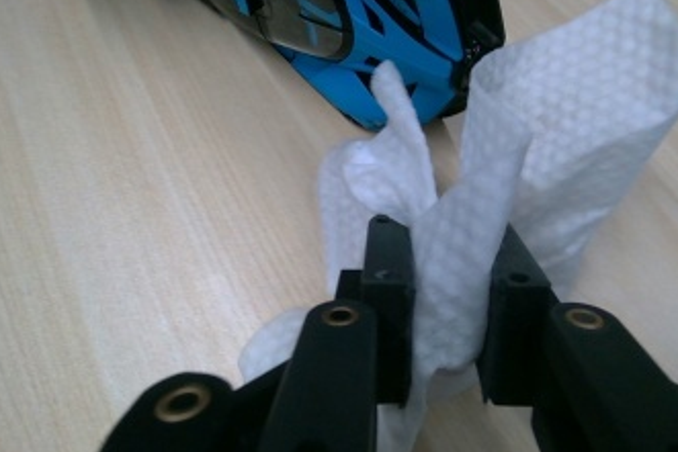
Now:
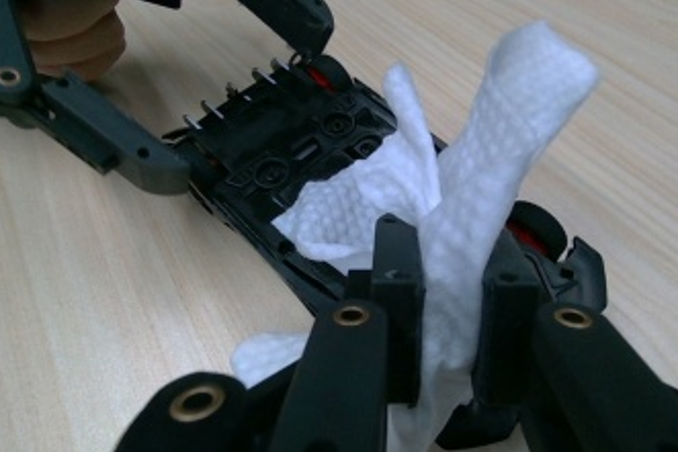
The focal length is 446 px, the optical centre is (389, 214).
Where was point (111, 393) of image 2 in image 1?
[71, 151]
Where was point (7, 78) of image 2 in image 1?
out of view
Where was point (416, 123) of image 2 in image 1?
moved
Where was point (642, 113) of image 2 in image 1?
out of view
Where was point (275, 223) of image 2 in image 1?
moved
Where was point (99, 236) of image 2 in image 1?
[60, 16]
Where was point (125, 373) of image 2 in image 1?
[85, 136]
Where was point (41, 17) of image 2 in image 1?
out of view
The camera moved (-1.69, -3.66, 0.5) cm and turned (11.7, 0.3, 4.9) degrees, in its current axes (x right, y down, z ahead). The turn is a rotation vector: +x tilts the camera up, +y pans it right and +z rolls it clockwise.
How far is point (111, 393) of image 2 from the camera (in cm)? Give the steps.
Match in image 1: (71, 151)
Lens distortion: small
Without the rotation = (71, 151) rotated by (-11.7, -0.3, -4.9) degrees = (68, 270)
Disparity in y = 270 - 393 = -123 px
Pixels from centre = 270 - 214 = 56 px
Depth = (focal length * move down - pixels from centre * move ahead) / disparity = (446 * (-3.66) - 56 * 0.5) / (-123) = (-1632.36 - 28) / (-123) = -1660.36 / (-123) = 13.5 cm
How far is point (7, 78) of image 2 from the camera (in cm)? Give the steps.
Match in image 1: out of view, so can't triangulate
Depth by eye ≈ 11.4 cm
